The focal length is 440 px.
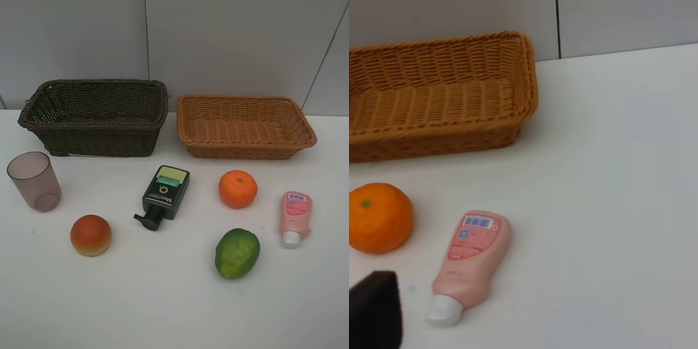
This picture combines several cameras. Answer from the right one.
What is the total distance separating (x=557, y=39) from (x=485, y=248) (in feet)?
1.09

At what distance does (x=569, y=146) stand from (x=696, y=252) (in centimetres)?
18.2

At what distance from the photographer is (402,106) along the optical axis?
57.4 centimetres

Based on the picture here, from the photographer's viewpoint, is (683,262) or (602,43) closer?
(683,262)

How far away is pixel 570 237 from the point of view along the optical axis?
16.26 inches

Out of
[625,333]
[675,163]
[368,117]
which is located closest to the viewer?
[625,333]

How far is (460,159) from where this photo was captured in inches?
20.04

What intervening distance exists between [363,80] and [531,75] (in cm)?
23.8

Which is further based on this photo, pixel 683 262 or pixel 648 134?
pixel 648 134

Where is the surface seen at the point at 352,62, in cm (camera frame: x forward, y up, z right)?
(56.9, 14.2, -21.6)

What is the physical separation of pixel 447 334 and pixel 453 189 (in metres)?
0.16

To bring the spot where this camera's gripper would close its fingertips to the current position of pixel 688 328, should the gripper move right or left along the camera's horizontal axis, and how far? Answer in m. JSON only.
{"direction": "right", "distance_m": 0.121}

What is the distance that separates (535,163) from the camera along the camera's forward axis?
0.49 m

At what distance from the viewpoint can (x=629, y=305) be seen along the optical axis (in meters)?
0.36

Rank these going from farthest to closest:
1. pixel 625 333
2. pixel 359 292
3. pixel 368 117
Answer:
pixel 368 117, pixel 625 333, pixel 359 292

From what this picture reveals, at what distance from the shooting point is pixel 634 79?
22.33 inches

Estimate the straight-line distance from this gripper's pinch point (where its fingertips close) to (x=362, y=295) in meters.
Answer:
0.05

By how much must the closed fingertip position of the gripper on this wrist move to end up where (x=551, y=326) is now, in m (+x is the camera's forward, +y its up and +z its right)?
(0.238, -0.092, 0.015)

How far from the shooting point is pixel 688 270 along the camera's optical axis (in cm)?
37.4

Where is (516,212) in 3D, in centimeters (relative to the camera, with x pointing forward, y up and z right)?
(44.4, -3.9, -0.7)

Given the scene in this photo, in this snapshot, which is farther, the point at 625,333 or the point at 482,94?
the point at 482,94

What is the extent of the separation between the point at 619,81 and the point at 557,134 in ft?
0.40

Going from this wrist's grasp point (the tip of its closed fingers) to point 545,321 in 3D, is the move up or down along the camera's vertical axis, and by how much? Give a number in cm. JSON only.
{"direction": "down", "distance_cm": 8.9}

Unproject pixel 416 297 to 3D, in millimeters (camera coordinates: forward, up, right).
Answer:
(396, -109, -95)

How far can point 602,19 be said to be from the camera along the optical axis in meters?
0.58

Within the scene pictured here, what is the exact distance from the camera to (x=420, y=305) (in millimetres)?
389

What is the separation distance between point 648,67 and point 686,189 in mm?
214
